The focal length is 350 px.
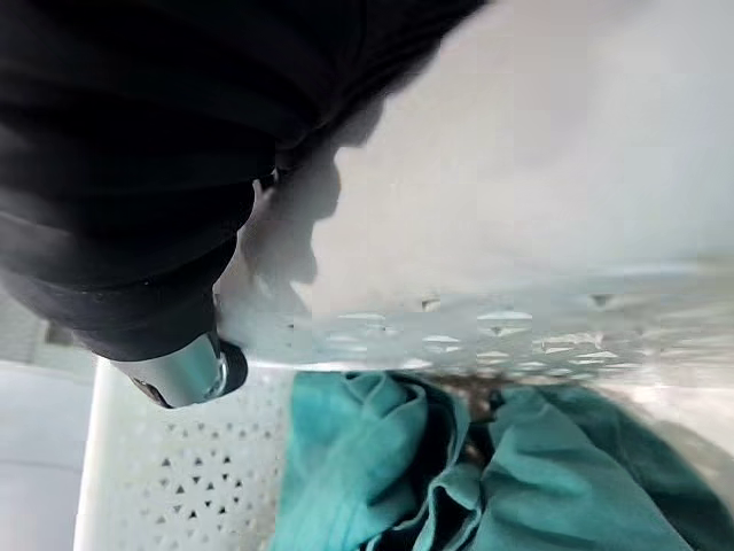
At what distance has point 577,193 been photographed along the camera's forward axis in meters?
0.05

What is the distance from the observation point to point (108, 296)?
0.06 meters

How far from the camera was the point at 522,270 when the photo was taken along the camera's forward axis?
6.5 centimetres

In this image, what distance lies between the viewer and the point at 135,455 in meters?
0.17

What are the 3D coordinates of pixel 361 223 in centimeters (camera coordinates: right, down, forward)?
(0.1, -1.3, 7.0)

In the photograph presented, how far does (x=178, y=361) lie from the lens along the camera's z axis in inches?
3.40

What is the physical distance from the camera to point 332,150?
0.207ft

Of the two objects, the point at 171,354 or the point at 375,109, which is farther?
the point at 171,354

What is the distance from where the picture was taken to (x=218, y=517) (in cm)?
19.3

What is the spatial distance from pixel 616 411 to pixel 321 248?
0.600ft

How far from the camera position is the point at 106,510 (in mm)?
163

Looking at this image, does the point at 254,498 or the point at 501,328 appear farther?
the point at 254,498

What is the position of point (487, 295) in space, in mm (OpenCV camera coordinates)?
(30, 1, 79)

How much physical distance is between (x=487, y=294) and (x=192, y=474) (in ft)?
0.61

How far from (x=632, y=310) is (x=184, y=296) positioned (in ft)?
0.31

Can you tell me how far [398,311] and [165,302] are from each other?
0.167ft

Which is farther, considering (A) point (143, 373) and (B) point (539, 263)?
(A) point (143, 373)

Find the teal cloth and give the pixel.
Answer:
(460, 470)
